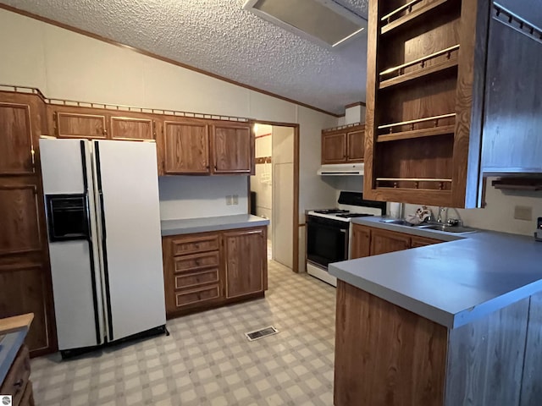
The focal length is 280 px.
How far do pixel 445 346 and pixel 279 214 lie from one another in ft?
11.5

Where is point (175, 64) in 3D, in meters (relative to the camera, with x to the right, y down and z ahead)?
(-1.04, -1.51, 3.08)

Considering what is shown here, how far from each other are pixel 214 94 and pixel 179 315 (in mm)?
2504

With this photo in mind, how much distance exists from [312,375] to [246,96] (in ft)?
9.93

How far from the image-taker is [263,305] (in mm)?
3201

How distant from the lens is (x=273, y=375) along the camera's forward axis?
2.07 metres

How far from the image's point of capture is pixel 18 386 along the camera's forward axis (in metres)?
1.05

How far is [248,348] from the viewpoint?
2.41 m

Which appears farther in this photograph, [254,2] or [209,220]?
[209,220]

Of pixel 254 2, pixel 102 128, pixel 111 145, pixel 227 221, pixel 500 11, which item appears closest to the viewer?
pixel 500 11

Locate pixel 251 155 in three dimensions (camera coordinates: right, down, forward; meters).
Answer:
(-0.24, -0.58, 3.41)

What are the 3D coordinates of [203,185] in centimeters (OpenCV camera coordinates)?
(-83, -21, 347)

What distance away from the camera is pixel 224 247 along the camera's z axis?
3088 millimetres

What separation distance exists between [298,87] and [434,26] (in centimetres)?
242

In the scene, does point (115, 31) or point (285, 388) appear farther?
point (115, 31)

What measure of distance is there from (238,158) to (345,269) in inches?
86.2

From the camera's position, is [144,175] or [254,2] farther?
[144,175]

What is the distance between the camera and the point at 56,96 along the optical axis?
259 centimetres

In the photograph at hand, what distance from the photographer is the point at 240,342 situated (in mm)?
2484

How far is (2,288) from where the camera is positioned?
217 cm

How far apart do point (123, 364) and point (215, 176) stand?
2.05m

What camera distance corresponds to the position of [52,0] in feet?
7.29

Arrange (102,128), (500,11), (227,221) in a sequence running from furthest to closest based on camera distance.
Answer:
1. (227,221)
2. (102,128)
3. (500,11)
